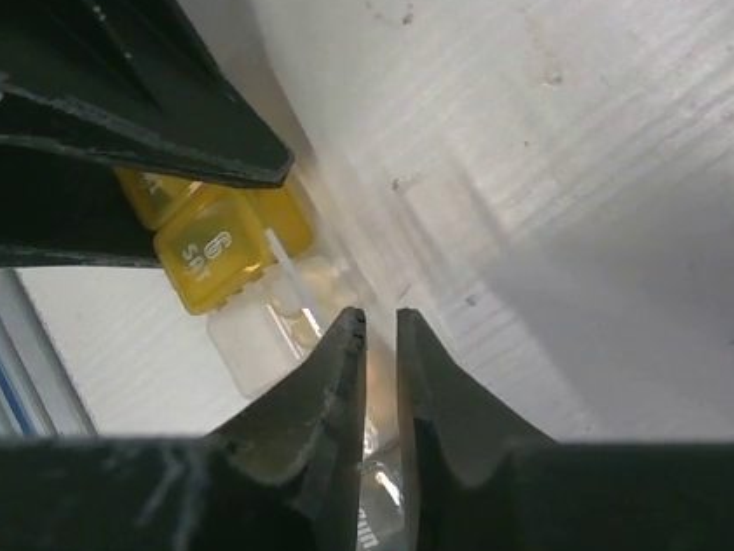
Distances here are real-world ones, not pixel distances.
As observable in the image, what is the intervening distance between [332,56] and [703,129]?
0.321ft

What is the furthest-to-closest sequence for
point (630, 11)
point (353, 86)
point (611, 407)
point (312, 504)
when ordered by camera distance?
point (353, 86) → point (611, 407) → point (630, 11) → point (312, 504)

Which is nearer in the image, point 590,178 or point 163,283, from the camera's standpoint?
point 590,178

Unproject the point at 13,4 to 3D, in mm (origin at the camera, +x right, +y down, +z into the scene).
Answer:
(-80, -62, 153)

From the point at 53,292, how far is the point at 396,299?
0.17 meters

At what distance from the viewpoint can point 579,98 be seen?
0.15 meters

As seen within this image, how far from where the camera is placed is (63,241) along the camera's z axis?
192 millimetres

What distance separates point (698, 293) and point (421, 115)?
79mm

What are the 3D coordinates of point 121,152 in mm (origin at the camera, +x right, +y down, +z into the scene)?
(-57, -29, 158)

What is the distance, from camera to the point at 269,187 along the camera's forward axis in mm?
187

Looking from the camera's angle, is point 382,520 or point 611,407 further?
point 382,520

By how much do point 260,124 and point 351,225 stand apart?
0.04 m

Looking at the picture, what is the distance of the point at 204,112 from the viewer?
174mm

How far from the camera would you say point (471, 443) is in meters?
0.08

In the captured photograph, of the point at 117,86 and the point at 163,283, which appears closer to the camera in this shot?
the point at 117,86

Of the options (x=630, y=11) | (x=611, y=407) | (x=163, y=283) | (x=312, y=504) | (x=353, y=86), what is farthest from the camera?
(x=163, y=283)

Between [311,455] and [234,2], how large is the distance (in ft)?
0.55

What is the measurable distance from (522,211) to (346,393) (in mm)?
83

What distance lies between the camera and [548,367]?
169mm

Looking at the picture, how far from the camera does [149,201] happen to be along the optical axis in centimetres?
19.9

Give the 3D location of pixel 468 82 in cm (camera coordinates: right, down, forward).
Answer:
(2.5, -4.8, 16.5)

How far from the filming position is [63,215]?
19.5 centimetres

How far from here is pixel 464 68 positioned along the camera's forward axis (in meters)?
0.17
